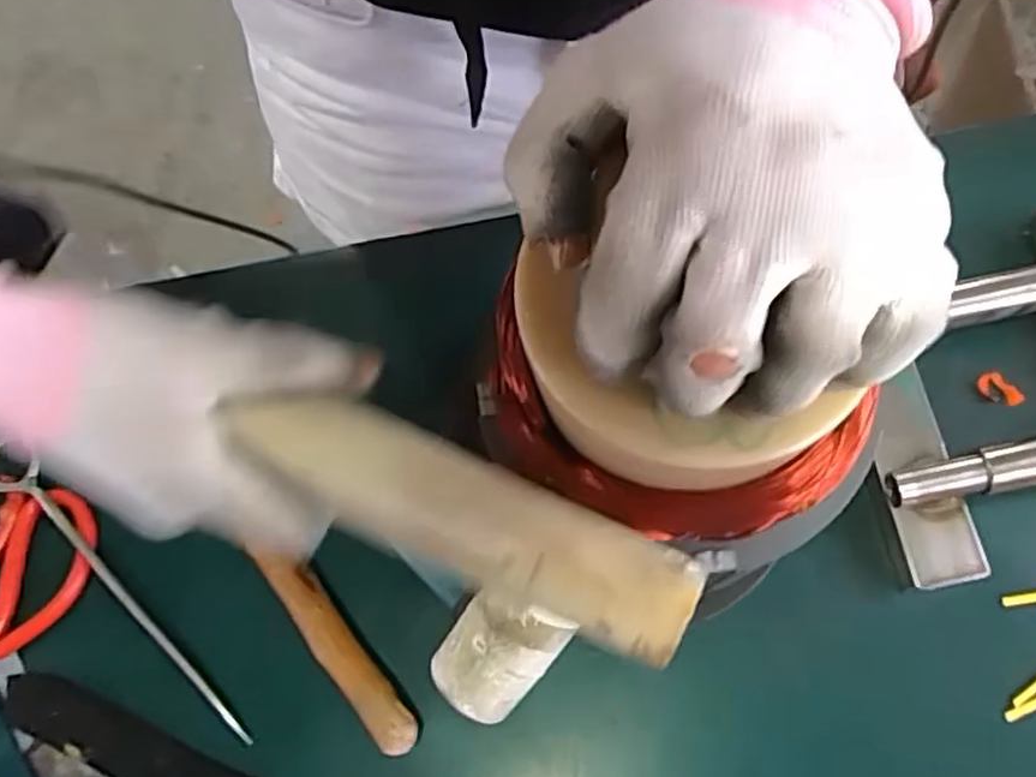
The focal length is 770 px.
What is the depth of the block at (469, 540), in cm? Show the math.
Edge pixels: (225, 405), (687, 626)
Actual size ≈ 16.6 cm
Size in the image = sqrt((687 - 225)^2 + (626 - 405)^2) = 512 px
Depth = focal length * actual size / size in the image = 770 * 16.6 / 512 = 25.0 cm
